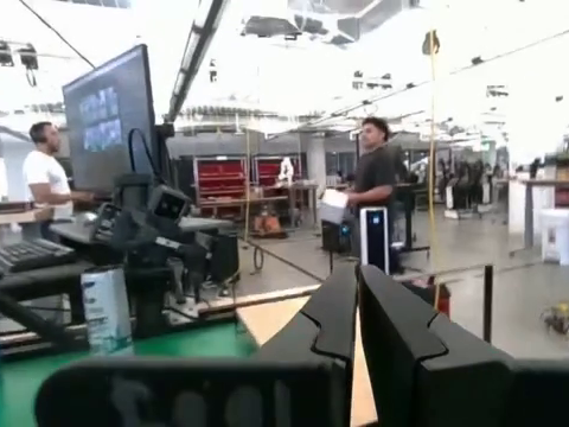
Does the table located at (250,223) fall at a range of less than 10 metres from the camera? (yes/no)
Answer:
Yes.
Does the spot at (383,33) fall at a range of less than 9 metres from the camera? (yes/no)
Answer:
Yes.
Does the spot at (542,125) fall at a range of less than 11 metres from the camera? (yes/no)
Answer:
Yes.
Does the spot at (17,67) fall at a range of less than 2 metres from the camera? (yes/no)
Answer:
No.
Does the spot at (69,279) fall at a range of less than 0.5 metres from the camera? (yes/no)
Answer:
No.
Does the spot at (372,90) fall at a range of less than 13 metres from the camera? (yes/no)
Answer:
Yes.
